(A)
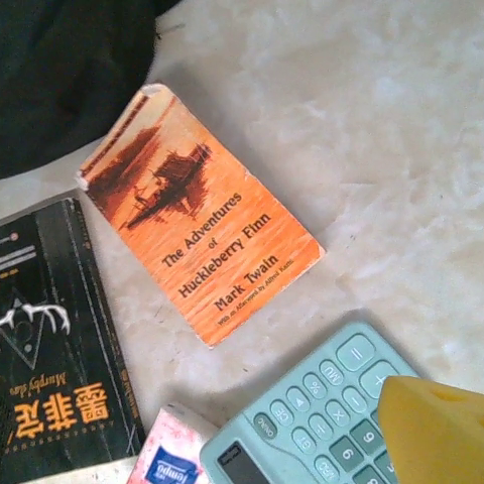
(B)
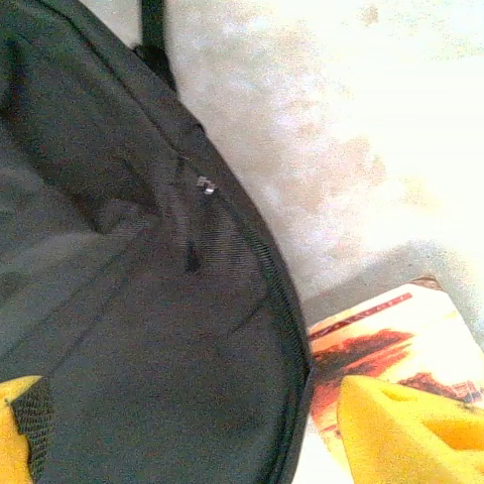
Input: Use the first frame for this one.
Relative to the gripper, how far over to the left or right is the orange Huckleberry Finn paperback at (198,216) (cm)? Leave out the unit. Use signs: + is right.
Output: +0.4
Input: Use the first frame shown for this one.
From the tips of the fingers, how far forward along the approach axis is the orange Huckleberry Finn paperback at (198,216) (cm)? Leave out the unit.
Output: 19.5
